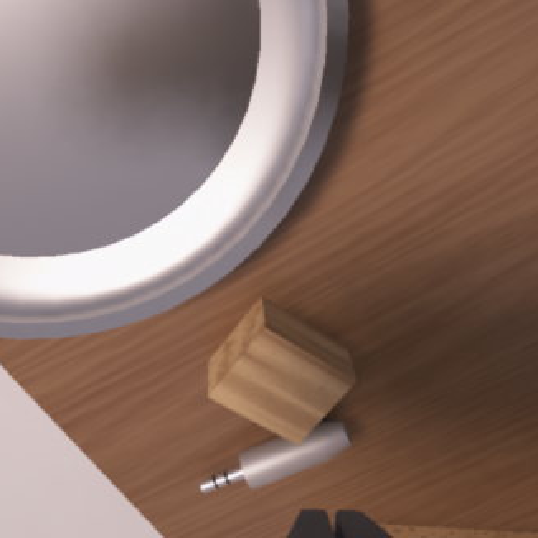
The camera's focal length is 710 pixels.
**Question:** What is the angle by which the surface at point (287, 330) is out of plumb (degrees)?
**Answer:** 1 degree

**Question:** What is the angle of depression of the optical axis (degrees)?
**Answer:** 61 degrees

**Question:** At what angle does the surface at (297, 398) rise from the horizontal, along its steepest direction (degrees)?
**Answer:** 0 degrees

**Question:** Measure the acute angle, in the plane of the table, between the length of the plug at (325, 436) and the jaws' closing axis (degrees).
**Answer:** 25 degrees

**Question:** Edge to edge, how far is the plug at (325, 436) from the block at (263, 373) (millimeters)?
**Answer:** 5 millimeters

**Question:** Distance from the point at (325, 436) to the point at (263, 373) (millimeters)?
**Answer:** 31 millimeters

